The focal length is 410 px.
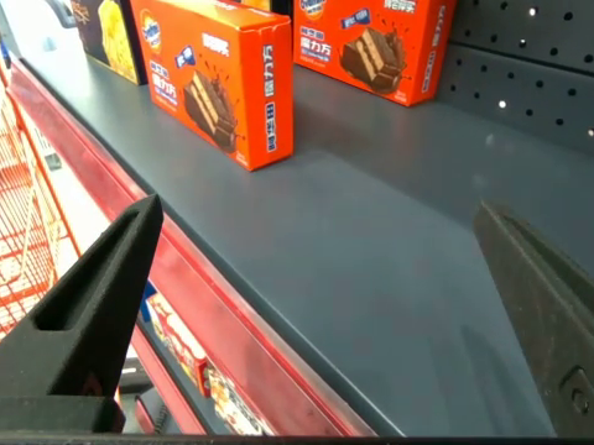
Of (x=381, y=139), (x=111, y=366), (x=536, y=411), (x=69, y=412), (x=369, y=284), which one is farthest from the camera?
(x=381, y=139)

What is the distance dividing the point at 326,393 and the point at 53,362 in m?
0.16

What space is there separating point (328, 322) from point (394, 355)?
0.124ft

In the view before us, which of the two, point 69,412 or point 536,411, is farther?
point 536,411

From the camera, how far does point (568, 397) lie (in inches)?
3.28

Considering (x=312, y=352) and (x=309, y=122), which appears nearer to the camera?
(x=312, y=352)

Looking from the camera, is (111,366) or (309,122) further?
(309,122)

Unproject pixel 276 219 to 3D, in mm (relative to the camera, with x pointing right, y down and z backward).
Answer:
(-14, -2, -282)

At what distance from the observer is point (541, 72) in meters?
0.35

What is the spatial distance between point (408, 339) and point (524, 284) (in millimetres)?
125

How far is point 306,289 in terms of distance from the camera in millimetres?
238

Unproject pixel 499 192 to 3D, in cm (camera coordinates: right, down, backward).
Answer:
(15.0, -2.3, -30.1)

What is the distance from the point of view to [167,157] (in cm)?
33.9

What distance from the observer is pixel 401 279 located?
0.797 feet

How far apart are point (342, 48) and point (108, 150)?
27.4 cm

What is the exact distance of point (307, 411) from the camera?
0.705 feet

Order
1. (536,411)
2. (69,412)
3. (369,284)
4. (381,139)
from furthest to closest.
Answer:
(381,139), (369,284), (536,411), (69,412)

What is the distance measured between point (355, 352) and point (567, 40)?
0.31 meters

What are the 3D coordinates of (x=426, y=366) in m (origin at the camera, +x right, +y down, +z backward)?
(0.065, 0.072, -0.202)

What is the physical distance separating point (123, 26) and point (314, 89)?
0.690 feet

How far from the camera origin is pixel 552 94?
34.8 cm

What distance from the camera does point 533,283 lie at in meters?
0.09

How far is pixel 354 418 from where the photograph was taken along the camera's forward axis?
0.19m
